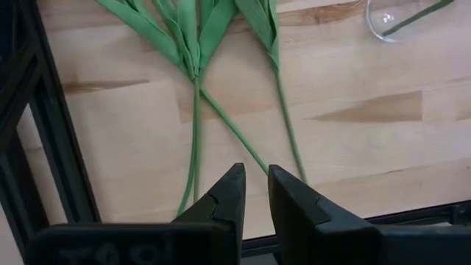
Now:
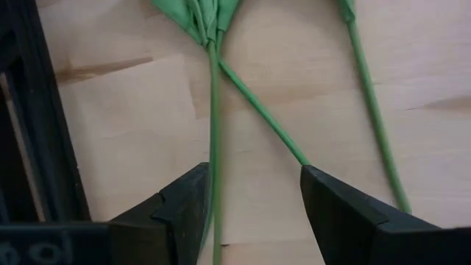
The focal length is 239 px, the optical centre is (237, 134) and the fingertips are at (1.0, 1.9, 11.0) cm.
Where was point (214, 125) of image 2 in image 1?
[196, 129]
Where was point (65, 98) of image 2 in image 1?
[71, 105]
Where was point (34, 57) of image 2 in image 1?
[49, 73]
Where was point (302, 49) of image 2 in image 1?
[249, 83]
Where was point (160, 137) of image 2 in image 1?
[154, 135]
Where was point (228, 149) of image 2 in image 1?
[203, 144]
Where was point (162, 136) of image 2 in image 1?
[155, 135]
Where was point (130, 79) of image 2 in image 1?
[130, 94]
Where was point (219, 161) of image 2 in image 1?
[197, 151]
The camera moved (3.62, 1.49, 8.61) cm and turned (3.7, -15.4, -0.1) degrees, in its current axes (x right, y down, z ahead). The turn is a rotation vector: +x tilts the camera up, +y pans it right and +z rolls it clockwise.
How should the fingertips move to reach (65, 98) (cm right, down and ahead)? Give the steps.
Match in image 1: (71, 105)
Lens distortion: small
Corrected for the turn = (71, 105) rotated by (-3.7, 15.4, 0.1) degrees = (154, 123)
Disparity in x = 154 - 65 = 89 px
Pixels from centre = 154 - 237 = -83 px
Depth = (focal length * move right - pixels from centre * move ahead) / disparity = (239 * 3.62 - (-83) * 8.61) / 89 = (865.18 - (-714.63)) / 89 = 1579.81 / 89 = 17.8 cm
Right of the camera = (x - centre x) * depth / focal length = (65 - 237) * 17.8 / 239 = -12.8 cm
Down from the camera = (y - centre y) * depth / focal length = (98 - 134) * 17.8 / 239 = -2.7 cm
Offset = (right, down, depth) - fingertips = (-12.8, -2.7, 17.8) - (1.0, 1.9, 11.0) = (-13.8, -4.6, 6.8) cm
Would the fingertips close on that exact spot? no
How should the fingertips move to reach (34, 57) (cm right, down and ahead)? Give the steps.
Match in image 1: (49, 73)
Lens distortion: small
Corrected for the turn = (49, 73) rotated by (-3.7, 15.4, 0.1) degrees = (138, 97)
Disparity in x = 138 - 34 = 104 px
Pixels from centre = 138 - 237 = -99 px
Depth = (focal length * move right - pixels from centre * move ahead) / disparity = (239 * 3.62 - (-99) * 8.61) / 104 = (865.18 - (-852.39)) / 104 = 1717.57 / 104 = 16.5 cm
Right of the camera ~ -14.2 cm
Down from the camera ~ -5.4 cm
Offset = (right, down, depth) - fingertips = (-14.2, -5.4, 16.5) - (1.0, 1.9, 11.0) = (-15.2, -7.3, 5.5) cm
Would the fingertips close on that exact spot? no
